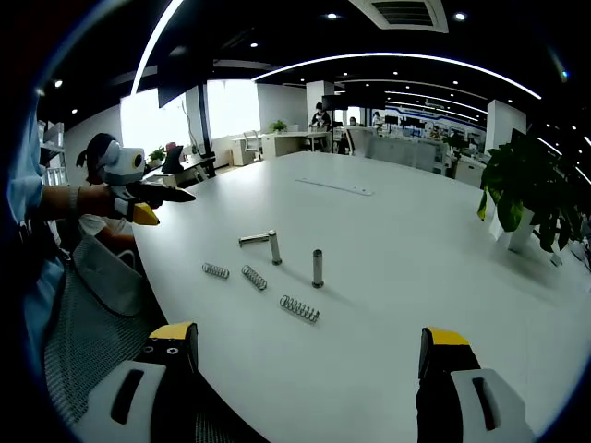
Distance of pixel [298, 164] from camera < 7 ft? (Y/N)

Y

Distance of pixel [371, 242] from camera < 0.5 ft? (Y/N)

N

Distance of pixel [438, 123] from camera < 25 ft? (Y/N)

Y

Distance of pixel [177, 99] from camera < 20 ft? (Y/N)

Y

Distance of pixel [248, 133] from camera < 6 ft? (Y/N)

N

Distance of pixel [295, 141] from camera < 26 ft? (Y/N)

Y

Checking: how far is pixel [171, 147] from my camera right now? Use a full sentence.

The range from the camera to pixel [171, 147] is 6.2 ft.

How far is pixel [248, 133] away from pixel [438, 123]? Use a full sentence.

Pixel [438, 123] lies at a distance from pixel [248, 133] of about 17.6 ft.

